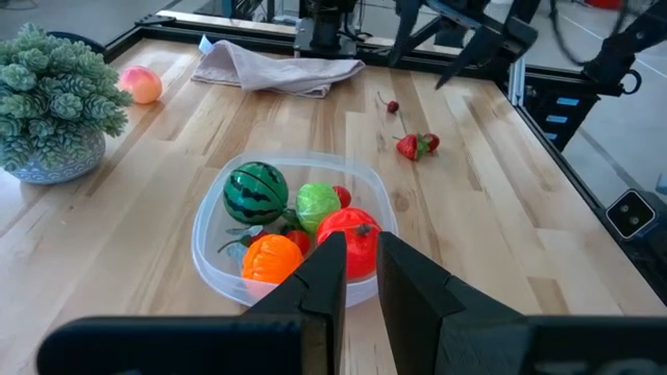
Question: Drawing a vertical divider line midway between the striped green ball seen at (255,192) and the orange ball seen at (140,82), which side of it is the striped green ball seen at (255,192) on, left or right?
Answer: right

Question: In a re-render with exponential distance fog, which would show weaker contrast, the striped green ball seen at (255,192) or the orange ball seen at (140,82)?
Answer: the orange ball

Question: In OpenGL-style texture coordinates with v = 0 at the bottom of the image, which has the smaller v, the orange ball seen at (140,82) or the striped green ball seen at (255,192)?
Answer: the striped green ball

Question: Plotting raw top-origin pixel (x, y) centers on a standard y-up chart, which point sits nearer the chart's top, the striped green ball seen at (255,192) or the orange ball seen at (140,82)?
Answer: the striped green ball

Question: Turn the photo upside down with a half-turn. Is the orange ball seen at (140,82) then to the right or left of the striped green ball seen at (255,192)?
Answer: right

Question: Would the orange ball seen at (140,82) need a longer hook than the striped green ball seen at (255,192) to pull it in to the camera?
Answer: yes

